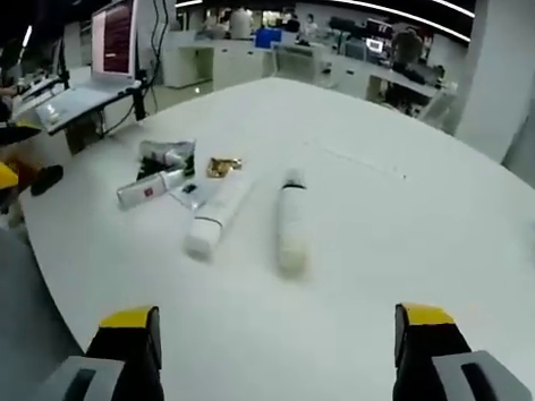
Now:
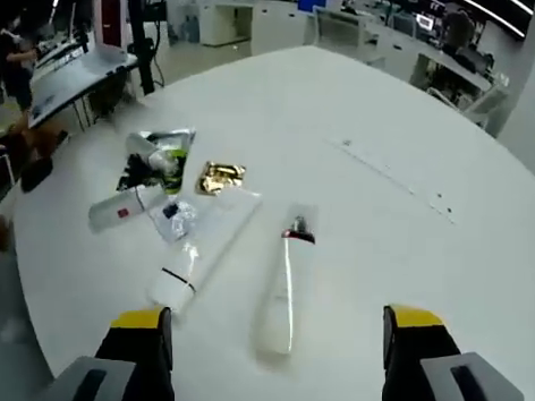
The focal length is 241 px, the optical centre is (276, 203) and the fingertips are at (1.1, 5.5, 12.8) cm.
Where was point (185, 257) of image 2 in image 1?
[213, 209]
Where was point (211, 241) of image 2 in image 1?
[230, 199]
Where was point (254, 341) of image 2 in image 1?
[274, 259]
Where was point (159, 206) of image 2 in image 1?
[178, 187]
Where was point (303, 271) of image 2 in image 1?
[303, 206]
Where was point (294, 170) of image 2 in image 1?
[280, 160]
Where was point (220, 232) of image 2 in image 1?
[236, 194]
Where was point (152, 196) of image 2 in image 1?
[173, 179]
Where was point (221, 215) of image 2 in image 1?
[234, 184]
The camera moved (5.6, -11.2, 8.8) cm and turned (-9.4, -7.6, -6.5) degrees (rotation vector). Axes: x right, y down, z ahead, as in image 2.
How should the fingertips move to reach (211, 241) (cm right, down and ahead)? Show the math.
In image 1: (230, 199)
Lens distortion: small
Without the rotation = (230, 199) rotated by (9.4, 7.6, 6.5) degrees = (265, 156)
Shift in y = 156 - 241 = -85 px
Pixels from centre = 156 - 203 = -47 px
Depth = (focal length · move down - pixels from centre · move ahead) / shift = (241 · (-11.2) - (-47) · 8.8) / (-85) = (-2699.2 - (-413.6)) / (-85) = -2285.6 / (-85) = 26.9 cm
Right of the camera ≈ -7.6 cm
Down from the camera ≈ 4.5 cm
From the fingertips = (right, down, depth) - fingertips = (-7.6, 4.5, 26.9) - (1.1, 5.5, 12.8) = (-8.7, -1.0, 14.1) cm
Between the fingers? no
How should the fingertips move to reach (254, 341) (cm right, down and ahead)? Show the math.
In image 1: (274, 259)
Lens distortion: too large to triangulate
Depth ≈ 21.7 cm
Right of the camera ≈ -2.3 cm
Down from the camera ≈ 14.2 cm
From the fingertips = (right, down, depth) - fingertips = (-2.3, 14.2, 21.7) - (1.1, 5.5, 12.8) = (-3.4, 8.7, 8.9) cm
Between the fingers? no
